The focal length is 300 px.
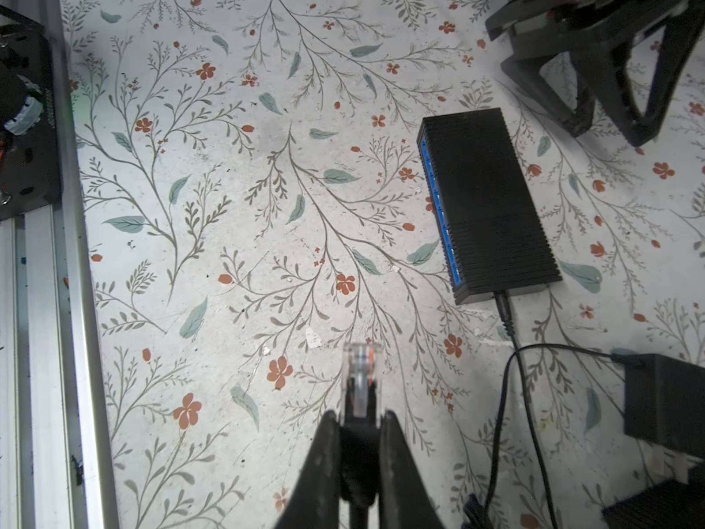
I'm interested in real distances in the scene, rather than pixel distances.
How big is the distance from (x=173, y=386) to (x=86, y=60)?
1.062 feet

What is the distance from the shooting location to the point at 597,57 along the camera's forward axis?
147 mm

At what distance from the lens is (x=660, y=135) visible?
0.257m

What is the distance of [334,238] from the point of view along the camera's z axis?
0.780ft

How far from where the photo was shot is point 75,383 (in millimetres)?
213

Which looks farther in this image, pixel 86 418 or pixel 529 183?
pixel 529 183

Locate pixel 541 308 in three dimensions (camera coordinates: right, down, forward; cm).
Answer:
(13.9, 3.0, 21.6)

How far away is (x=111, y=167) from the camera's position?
0.867 feet

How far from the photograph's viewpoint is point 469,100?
27.5cm

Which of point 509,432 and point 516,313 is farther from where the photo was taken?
point 516,313

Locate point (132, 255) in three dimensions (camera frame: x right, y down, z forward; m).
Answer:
(-0.173, -0.007, 0.239)

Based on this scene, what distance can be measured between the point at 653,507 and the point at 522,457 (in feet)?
0.221

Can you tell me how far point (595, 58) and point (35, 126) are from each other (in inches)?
16.78

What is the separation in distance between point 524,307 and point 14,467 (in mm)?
355

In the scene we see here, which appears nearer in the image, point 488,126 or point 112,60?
point 488,126

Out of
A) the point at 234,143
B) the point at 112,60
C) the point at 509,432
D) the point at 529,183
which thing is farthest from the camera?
the point at 112,60

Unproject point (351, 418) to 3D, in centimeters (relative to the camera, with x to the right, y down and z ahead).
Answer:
(0.0, 4.2, 8.7)

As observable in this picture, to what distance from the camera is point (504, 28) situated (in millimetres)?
188

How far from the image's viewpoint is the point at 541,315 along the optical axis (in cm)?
21.5

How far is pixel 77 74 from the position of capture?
299mm

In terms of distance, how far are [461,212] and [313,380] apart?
153 mm

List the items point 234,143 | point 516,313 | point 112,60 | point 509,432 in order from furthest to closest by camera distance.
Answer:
point 112,60 > point 234,143 > point 516,313 > point 509,432

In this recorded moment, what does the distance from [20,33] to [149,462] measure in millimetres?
410
